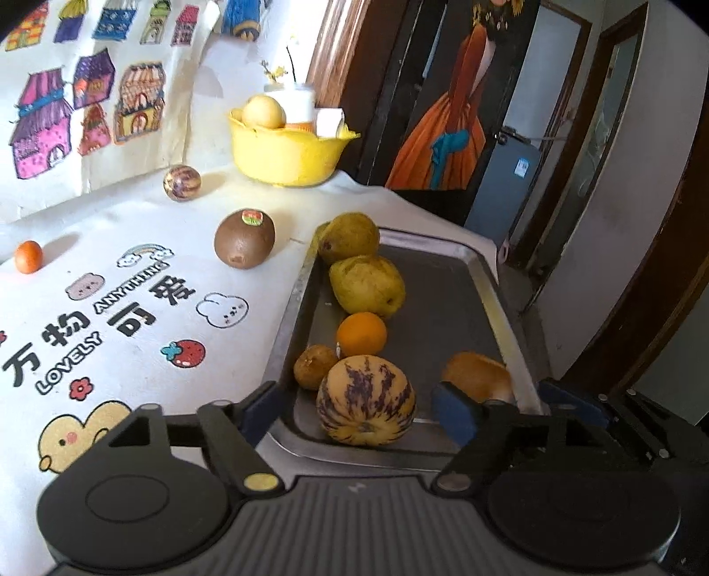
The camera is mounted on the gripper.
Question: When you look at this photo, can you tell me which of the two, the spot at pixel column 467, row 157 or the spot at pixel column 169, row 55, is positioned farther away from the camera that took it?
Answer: spot at pixel column 467, row 157

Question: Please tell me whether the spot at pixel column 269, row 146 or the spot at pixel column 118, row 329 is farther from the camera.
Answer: spot at pixel column 269, row 146

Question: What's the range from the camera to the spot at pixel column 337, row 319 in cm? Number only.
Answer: 26.6

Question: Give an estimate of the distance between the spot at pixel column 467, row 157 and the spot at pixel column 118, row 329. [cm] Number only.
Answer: 127.3

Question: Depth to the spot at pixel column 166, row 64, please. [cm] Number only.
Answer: 27.7

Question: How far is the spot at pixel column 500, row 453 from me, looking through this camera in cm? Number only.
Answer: 6.7

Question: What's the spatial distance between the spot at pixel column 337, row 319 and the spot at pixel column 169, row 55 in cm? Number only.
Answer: 39.6

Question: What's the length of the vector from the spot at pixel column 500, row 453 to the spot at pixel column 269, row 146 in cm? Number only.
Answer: 44.3

